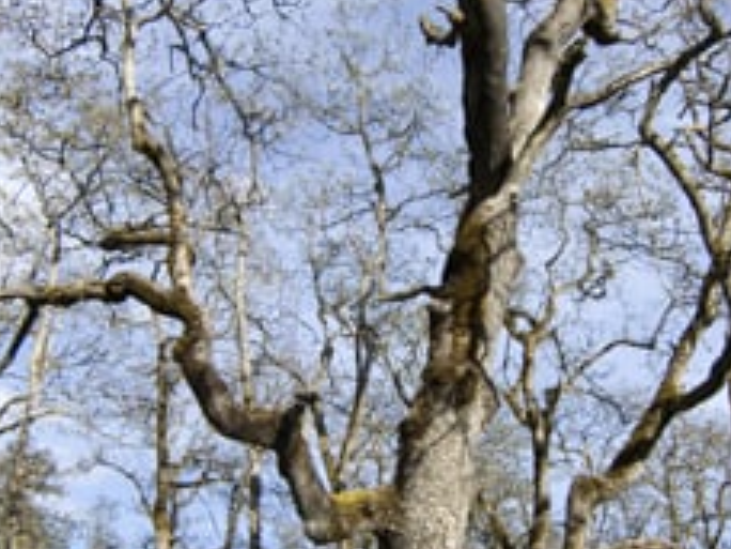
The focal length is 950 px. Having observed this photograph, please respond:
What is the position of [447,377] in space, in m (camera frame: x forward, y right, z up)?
(7.88, 0.67, -0.88)

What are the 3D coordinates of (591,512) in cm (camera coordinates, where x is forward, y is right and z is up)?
(885, 211, -225)

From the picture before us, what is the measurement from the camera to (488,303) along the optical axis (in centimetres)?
811

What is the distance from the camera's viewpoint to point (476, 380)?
26.1ft

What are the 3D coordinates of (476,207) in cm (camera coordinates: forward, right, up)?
(837, 94, 54)

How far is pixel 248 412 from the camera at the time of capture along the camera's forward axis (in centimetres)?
798

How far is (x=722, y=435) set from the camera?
27045 mm

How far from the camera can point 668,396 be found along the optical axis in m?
8.88

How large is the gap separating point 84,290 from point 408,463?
3207mm

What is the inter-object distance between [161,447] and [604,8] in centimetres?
1245

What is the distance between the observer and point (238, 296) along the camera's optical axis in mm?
15193

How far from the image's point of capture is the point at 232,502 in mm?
20263

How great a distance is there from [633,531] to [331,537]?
2635 cm

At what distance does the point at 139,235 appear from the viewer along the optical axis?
8712mm

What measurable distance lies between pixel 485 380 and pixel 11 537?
1455cm

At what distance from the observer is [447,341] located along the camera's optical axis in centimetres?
803

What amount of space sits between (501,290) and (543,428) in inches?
235
